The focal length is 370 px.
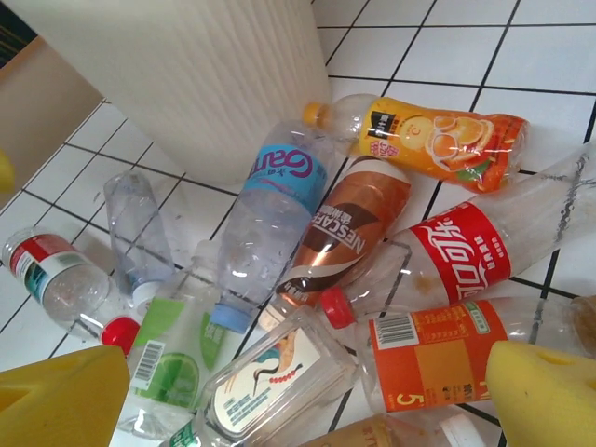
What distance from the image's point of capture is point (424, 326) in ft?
0.73

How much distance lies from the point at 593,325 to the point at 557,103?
0.23 metres

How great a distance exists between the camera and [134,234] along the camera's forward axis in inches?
15.09

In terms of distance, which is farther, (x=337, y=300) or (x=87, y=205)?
(x=87, y=205)

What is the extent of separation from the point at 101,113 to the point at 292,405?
610 millimetres

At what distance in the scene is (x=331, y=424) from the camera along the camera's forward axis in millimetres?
263

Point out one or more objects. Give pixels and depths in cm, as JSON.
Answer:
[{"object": "orange-labelled bottle", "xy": [438, 353], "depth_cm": 20.9}, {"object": "crane label", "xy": [279, 377], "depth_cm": 23.4}]

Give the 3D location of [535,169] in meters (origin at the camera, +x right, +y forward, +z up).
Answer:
(0.204, 0.313, 0.049)

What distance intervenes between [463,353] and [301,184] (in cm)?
17.8

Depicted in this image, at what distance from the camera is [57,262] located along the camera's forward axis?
0.37 m

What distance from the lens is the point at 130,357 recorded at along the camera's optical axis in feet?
0.93

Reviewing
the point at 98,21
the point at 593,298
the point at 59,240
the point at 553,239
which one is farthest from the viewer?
the point at 59,240

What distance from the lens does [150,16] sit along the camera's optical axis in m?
0.25

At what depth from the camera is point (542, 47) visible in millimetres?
380

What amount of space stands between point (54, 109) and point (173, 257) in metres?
0.47

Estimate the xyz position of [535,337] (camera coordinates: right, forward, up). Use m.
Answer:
(0.149, 0.229, -0.069)

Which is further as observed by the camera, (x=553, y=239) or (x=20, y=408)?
(x=553, y=239)

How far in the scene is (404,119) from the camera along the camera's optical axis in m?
0.31
